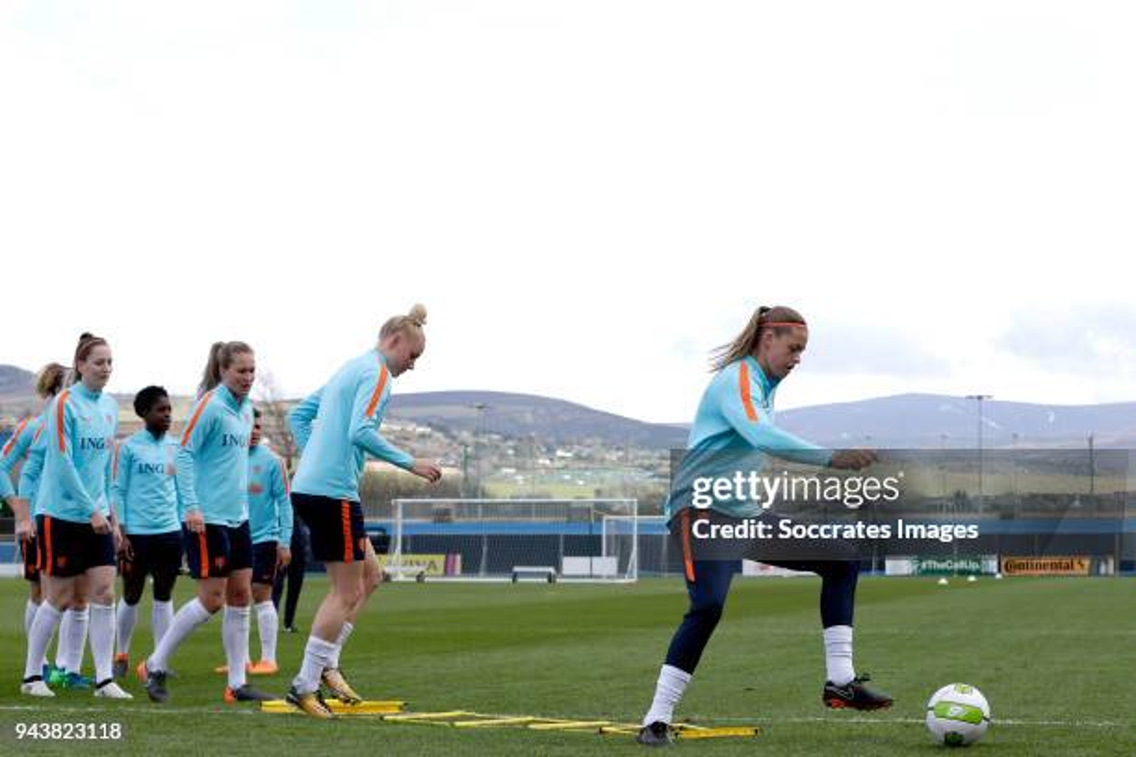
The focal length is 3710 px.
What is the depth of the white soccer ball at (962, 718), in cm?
1715.6
